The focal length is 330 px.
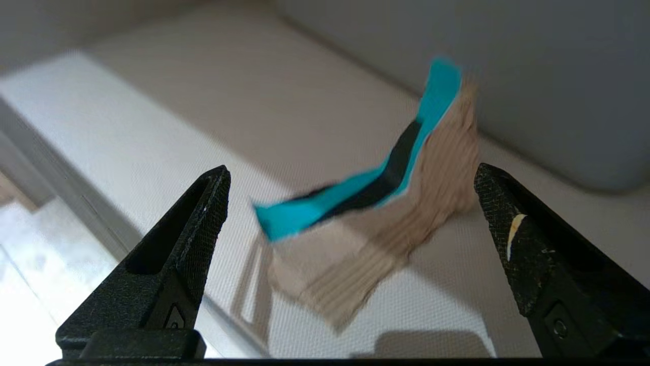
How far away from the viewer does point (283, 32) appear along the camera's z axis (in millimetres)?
287

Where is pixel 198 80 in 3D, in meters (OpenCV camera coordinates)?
(-0.092, -0.074, 0.235)

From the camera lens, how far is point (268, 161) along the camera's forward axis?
182mm

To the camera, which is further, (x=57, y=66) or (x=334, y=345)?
(x=57, y=66)

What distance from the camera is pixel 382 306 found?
0.429 ft

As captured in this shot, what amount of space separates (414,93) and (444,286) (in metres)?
0.139

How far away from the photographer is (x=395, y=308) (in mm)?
131

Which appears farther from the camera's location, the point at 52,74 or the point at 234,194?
the point at 52,74

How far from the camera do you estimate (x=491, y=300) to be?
0.431 feet

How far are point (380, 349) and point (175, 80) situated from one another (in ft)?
0.720

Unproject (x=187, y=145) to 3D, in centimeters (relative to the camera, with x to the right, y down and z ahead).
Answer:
(-8.2, -2.2, 19.1)

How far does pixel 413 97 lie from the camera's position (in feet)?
0.729

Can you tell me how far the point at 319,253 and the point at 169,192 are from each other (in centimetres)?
8.6

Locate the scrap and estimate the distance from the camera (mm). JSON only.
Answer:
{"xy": [376, 213], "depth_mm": 159}

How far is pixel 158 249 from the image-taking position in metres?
0.079

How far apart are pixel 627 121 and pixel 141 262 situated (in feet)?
0.650

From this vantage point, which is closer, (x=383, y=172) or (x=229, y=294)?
(x=229, y=294)

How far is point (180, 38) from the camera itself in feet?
0.908
